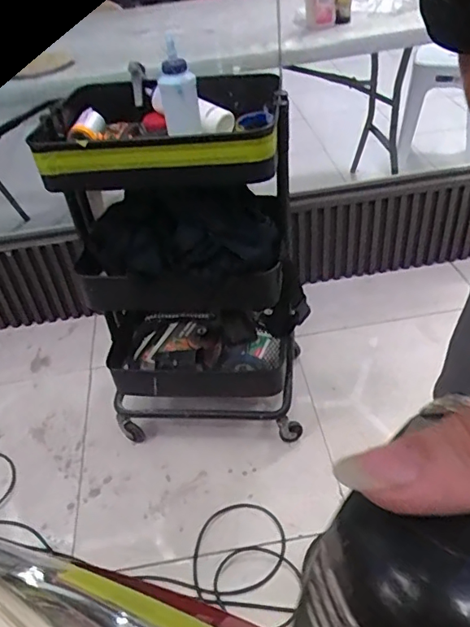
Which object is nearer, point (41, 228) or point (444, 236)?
point (444, 236)

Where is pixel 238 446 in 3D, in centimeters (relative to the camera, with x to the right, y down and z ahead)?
(0.9, 32.9, 129.0)

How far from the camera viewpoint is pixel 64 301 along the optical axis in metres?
1.658

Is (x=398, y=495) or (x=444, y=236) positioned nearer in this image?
(x=398, y=495)

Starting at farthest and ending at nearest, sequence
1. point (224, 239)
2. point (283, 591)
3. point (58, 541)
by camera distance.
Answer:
point (58, 541), point (283, 591), point (224, 239)

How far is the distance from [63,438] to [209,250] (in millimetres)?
748

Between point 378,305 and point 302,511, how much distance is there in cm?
73.4

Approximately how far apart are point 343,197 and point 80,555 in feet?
3.893

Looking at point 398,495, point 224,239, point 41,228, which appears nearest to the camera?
point 398,495

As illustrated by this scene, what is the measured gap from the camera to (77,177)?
893mm

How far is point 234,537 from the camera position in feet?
3.704

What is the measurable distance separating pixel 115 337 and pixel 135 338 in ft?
0.380

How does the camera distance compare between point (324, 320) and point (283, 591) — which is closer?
point (283, 591)

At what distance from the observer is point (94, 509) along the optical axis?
119.5cm

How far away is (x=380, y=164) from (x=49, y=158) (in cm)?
158.2

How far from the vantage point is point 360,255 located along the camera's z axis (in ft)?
5.555

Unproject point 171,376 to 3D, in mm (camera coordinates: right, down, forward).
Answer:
(-148, 148, 1218)

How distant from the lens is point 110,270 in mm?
1020

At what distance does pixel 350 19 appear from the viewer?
1.456 meters

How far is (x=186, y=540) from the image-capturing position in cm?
114.3

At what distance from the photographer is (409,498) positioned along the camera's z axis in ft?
0.374

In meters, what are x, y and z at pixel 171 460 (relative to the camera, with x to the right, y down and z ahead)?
(-0.155, 0.362, 1.289)

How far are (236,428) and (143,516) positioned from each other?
30.6 cm
